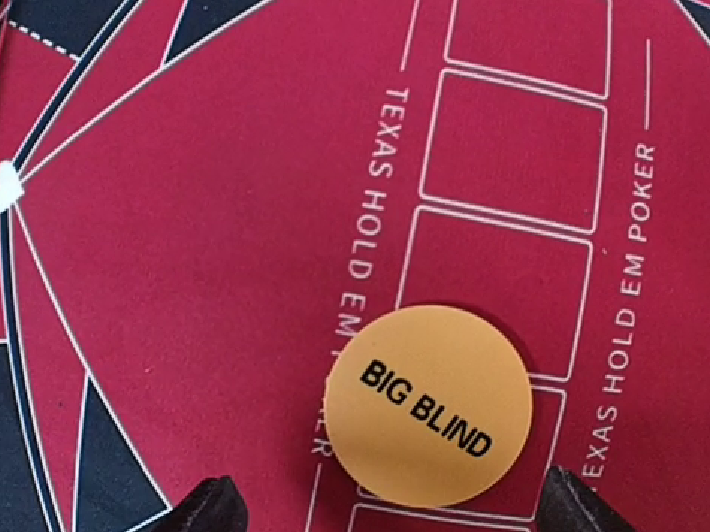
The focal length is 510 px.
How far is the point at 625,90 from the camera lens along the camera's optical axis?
11.9 centimetres

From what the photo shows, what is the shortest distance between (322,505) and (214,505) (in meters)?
0.037

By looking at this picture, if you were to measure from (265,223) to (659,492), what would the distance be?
126 mm

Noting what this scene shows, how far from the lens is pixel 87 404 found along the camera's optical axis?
123 millimetres

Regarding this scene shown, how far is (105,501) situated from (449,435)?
0.313 ft

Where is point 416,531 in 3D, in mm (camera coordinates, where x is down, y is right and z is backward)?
(66, 14, -115)

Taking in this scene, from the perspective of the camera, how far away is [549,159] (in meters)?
0.119

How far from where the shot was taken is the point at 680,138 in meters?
0.117

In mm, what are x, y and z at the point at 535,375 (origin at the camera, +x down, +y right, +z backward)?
(27, 43, -116)

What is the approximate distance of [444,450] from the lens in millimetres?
114

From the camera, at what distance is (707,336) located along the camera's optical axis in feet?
0.370

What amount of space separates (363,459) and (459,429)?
0.024m

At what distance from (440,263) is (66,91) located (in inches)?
4.70

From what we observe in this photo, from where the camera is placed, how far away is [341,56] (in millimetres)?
125

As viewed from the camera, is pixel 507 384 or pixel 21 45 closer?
pixel 507 384

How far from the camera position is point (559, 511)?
8.1cm

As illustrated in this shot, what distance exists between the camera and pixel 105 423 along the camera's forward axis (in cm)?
12.2

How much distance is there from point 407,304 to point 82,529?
11.4cm

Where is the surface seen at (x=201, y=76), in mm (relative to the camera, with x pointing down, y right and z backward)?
(-51, -42, -128)
